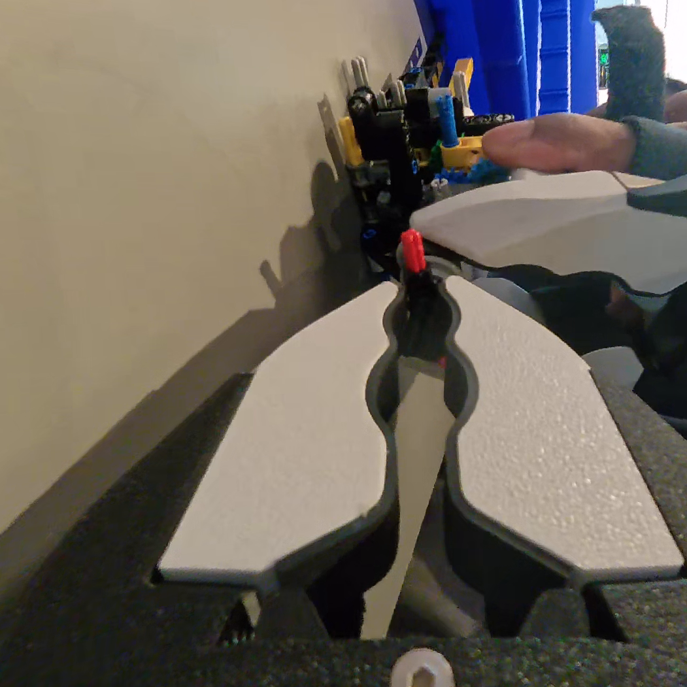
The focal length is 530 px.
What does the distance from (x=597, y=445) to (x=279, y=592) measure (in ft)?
0.160

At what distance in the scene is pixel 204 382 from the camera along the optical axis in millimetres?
117

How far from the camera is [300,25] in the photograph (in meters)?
0.152

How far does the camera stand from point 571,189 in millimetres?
129

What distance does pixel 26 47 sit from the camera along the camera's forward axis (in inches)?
3.18

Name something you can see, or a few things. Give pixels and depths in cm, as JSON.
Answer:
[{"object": "red pin", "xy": [410, 248], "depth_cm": 12.9}, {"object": "model", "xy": [390, 146], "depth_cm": 16.2}]

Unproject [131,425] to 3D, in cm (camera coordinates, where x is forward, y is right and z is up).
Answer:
(10.0, -3.5, -1.4)

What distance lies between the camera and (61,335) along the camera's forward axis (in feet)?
0.285

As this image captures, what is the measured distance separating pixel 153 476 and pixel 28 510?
0.018 meters

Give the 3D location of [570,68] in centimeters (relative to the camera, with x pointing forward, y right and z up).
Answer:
(46.1, 21.8, 26.3)

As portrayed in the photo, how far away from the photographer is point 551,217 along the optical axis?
0.128 meters

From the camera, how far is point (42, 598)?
0.224 feet

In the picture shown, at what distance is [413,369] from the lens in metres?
0.269

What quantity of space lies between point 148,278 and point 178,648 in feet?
0.207

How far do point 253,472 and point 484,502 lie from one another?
33 millimetres
